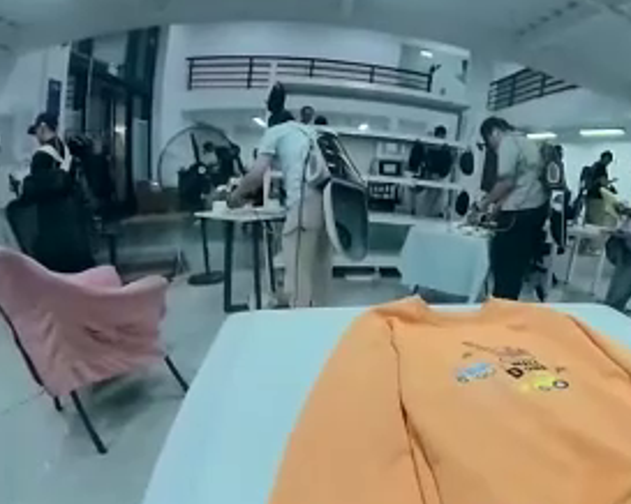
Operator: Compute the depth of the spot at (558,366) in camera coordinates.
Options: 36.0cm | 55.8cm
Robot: 36.0cm
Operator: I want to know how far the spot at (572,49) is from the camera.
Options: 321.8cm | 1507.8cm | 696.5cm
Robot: 321.8cm
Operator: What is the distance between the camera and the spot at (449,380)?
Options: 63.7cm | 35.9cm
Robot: 35.9cm
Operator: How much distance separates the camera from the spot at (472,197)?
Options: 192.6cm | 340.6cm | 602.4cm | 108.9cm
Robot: 340.6cm
